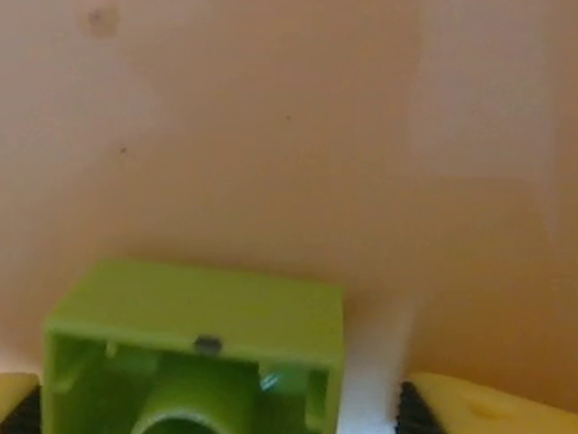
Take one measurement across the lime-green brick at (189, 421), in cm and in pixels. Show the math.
Physical size ≈ 3.4 cm
Opposite edges: (35, 418), (337, 425)
Size in pixels = √((337 − 35)² + (425 − 418)²) = 302 px
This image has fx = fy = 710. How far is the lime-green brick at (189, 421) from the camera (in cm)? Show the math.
Depth = focal length × physical size / size in pixels = 710 × 3.4 / 302 = 8.0 cm
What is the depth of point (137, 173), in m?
0.094
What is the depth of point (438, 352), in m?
0.092
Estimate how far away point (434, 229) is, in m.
0.089
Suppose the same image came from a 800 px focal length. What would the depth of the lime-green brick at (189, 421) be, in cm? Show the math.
Depth = focal length × physical size / size in pixels = 800 × 3.4 / 302 = 9.0 cm
